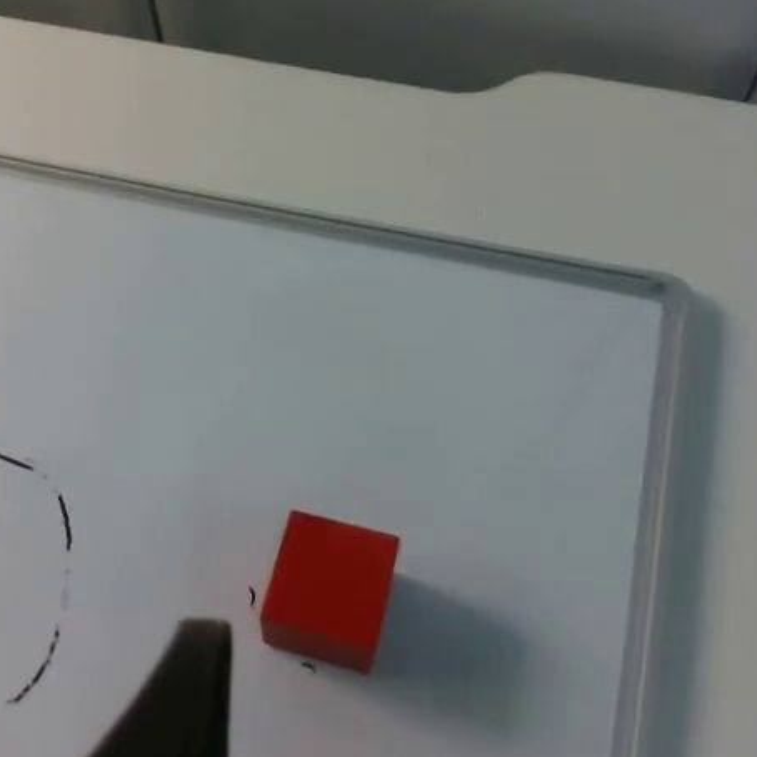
1. If you covered the left half of this photo with your hand, would most of the whiteboard @ (x=197, y=372) still be visible?
No
2. Suppose the image is mirrored so that its left and right trade places. Is the whiteboard @ (x=197, y=372) then on the left or right side?
Right
